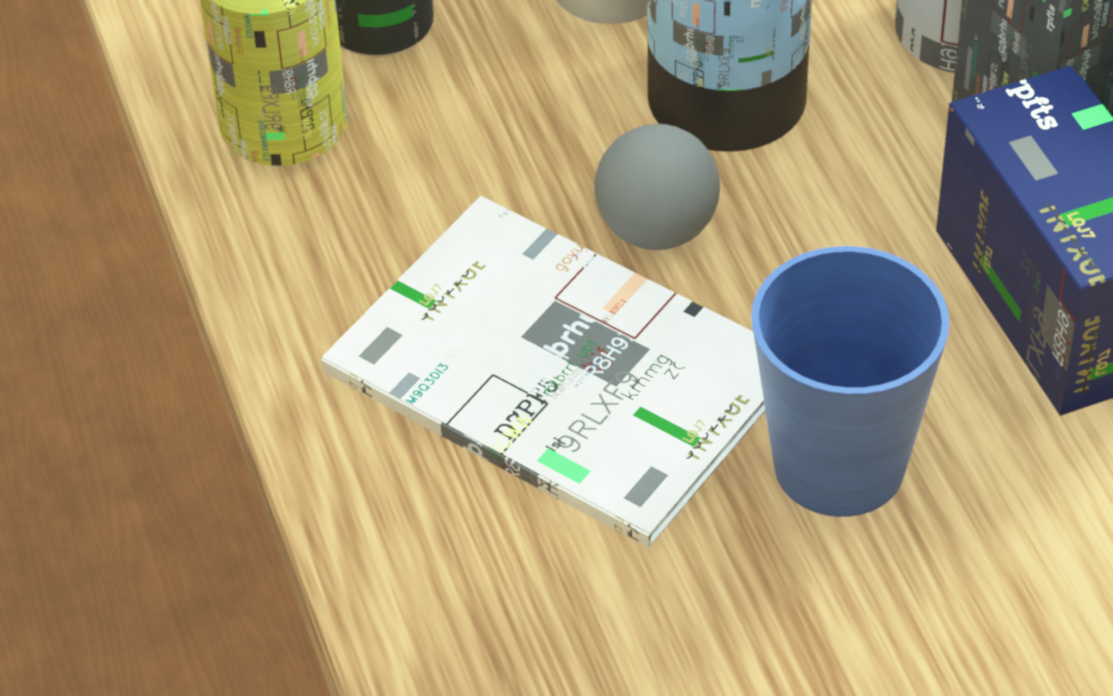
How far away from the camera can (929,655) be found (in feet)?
4.032

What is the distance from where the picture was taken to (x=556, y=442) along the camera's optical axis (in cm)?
129.5

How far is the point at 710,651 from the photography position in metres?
1.233

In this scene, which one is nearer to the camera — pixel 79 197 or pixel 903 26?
pixel 903 26

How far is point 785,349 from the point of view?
126.9 cm

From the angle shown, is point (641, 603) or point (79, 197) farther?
point (79, 197)

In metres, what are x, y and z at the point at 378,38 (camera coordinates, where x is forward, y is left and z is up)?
(1.454, 0.085, 0.148)

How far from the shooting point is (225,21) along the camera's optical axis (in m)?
1.351

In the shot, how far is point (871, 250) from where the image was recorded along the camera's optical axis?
1.248m

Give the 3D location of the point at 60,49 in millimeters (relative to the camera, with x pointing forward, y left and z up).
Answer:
(2810, 460, 277)

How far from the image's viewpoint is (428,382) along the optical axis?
131.9cm

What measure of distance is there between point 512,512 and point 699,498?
7.9cm

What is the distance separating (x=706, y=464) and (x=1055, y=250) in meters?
0.171

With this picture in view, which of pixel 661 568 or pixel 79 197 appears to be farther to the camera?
pixel 79 197

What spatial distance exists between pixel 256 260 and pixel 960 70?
339 mm

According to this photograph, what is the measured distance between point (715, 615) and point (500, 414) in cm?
13.5

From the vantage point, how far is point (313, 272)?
1.376 metres
